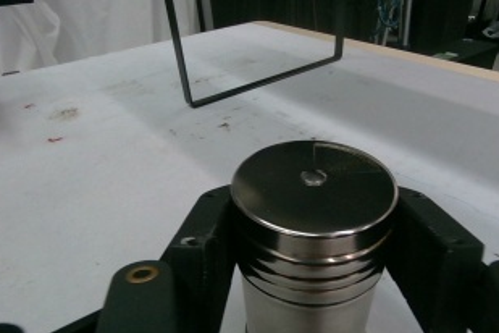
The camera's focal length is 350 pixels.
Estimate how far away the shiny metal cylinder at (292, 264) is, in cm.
7.8
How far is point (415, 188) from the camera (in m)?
0.210
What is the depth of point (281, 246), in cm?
7.2
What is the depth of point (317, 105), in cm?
31.0
